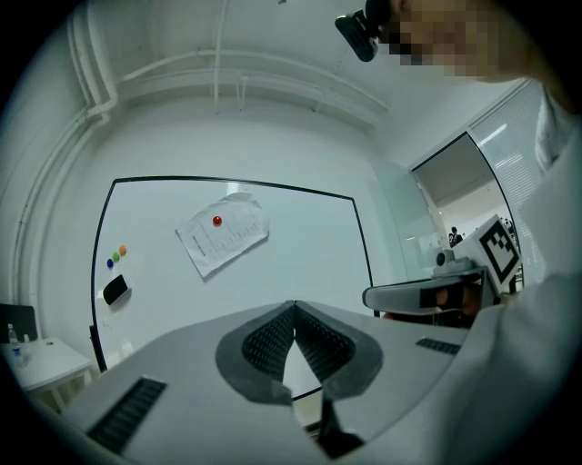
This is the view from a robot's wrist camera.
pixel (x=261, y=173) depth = 40 in
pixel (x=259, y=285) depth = 17 in
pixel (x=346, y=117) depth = 72 in
